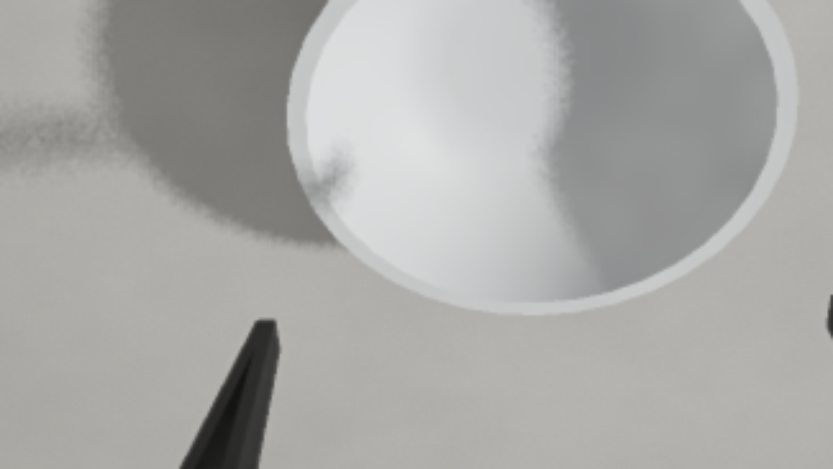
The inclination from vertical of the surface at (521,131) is 90 degrees.
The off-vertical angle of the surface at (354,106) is 35 degrees.
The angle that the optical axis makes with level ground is 48 degrees.
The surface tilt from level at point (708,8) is 57 degrees.
